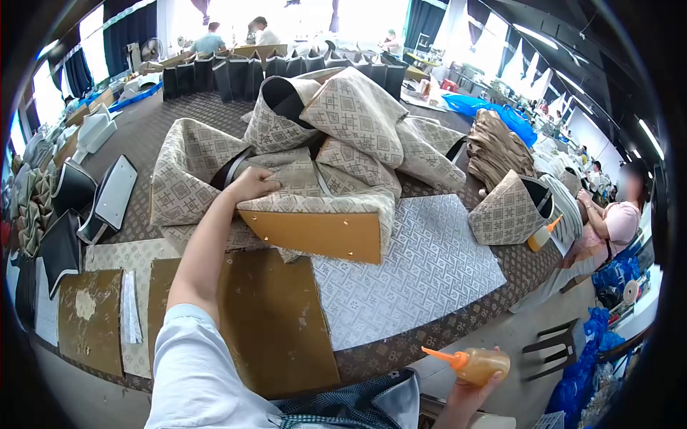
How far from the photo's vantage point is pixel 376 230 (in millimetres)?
326

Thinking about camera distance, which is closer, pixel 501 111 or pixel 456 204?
pixel 456 204

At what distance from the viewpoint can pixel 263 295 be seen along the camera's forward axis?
0.41 m

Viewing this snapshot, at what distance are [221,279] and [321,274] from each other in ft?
0.73

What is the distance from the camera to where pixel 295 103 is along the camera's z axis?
0.55 m

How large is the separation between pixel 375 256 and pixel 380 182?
232 millimetres

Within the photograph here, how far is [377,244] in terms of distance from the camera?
0.34 m

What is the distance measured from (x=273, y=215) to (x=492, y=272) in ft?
2.02

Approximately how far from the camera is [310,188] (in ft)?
1.72

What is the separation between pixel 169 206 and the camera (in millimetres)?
318

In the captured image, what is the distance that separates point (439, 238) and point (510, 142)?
21.44 inches

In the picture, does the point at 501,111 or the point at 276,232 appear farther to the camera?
the point at 501,111

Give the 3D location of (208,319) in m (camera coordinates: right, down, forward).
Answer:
(-0.170, 0.141, 0.233)

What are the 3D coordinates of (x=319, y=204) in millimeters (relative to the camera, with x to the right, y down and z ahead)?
(-25, -15, 341)

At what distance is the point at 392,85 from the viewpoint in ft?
3.50

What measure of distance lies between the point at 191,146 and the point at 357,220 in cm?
44.6

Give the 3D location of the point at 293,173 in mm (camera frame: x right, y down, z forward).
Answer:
(-95, -92, 488)

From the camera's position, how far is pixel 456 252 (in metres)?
0.55

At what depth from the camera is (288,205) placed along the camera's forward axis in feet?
1.19

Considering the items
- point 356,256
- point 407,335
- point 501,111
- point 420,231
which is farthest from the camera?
point 501,111

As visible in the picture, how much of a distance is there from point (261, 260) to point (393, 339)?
13.06 inches

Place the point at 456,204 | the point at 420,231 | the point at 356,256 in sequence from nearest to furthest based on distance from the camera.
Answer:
the point at 356,256, the point at 420,231, the point at 456,204

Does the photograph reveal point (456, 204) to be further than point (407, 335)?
Yes
